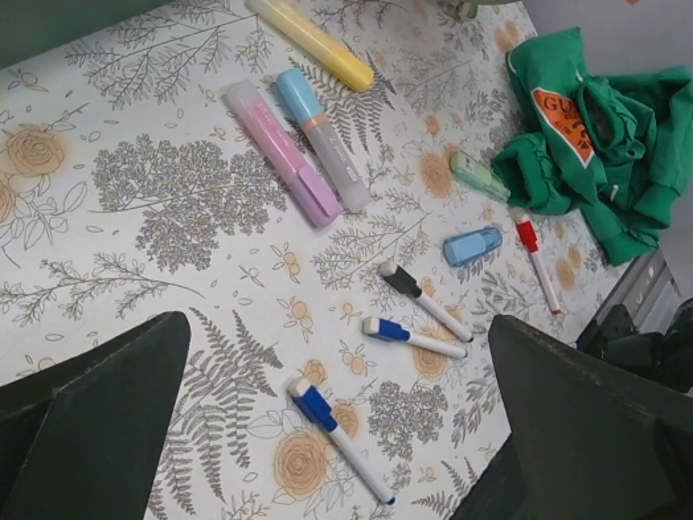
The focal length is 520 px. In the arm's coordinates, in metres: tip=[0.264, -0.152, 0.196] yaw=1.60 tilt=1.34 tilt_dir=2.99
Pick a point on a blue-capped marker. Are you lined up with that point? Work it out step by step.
Blue-capped marker: at (304, 394)
Where the gripper would land if lowered straight down: (138, 393)
Error right in the picture ≈ 0.100 m
Error up in the picture ≈ 0.008 m
Picture right, in the arm's axes = (cos(yaw), sin(yaw)) = (cos(1.60), sin(1.60)) = (-0.029, 1.000)
Picture up, in the arm's axes = (-sin(yaw), cos(yaw)) = (-1.000, -0.029)
Move = error right * picture right + error up * picture up = 0.100 * (-0.029, 1.000) + 0.008 * (-1.000, -0.029) = (-0.011, 0.100) m
New position = tip + move = (0.264, -0.152) + (-0.011, 0.100) = (0.253, -0.052) m
Distance to move = sqrt((-0.011)^2 + 0.100^2) = 0.101 m
Lined up (within 0.02 m)? 0.101 >= 0.02, so no
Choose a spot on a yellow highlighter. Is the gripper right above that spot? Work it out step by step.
Yellow highlighter: at (271, 5)
Where the gripper would land if lowered straight down: (138, 393)
Error right in the picture ≈ 0.046 m
Error up in the picture ≈ 0.295 m
Picture right, in the arm's axes = (cos(yaw), sin(yaw)) = (cos(1.60), sin(1.60)) = (-0.029, 1.000)
Picture up, in the arm's axes = (-sin(yaw), cos(yaw)) = (-1.000, -0.029)
Move = error right * picture right + error up * picture up = 0.046 * (-0.029, 1.000) + 0.295 * (-1.000, -0.029) = (-0.296, 0.037) m
New position = tip + move = (0.264, -0.152) + (-0.296, 0.037) = (-0.032, -0.115) m
Distance to move = sqrt((-0.296)^2 + 0.037^2) = 0.298 m
Lined up (within 0.02 m)? 0.298 >= 0.02, so no
